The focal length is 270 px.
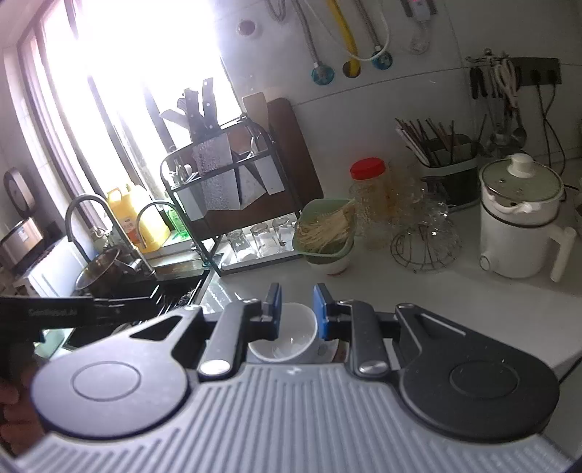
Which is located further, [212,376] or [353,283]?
[353,283]

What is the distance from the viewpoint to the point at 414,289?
1.588ft

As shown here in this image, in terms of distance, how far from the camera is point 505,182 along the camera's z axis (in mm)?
347

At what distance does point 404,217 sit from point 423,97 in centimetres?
32.6

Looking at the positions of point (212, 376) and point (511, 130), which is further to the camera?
point (511, 130)

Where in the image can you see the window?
(145, 55)

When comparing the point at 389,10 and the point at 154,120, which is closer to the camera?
the point at 389,10

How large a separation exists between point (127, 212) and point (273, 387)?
105.4 cm

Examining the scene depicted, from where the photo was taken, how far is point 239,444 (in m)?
0.033

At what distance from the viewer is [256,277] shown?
700mm

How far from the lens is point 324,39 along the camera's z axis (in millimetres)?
535

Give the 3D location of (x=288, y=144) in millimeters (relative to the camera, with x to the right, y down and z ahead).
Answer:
(-14, -195, 654)

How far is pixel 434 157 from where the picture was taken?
580mm

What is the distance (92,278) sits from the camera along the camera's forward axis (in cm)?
91.5

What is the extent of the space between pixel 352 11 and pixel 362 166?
40.4 centimetres

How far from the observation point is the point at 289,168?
2.183 feet

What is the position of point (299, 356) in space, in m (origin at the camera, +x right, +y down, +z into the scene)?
(0.007, 0.196, 0.356)

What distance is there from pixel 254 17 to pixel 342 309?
0.697 meters
